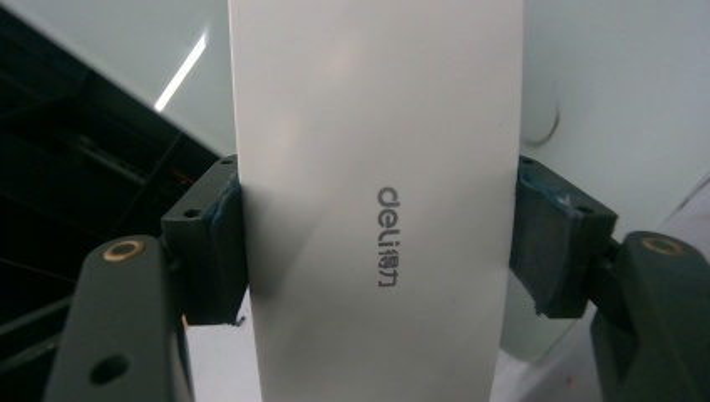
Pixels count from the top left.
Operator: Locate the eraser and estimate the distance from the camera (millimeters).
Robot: [369, 201], 89 millimetres
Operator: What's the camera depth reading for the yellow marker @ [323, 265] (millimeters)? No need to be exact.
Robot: yellow marker not found
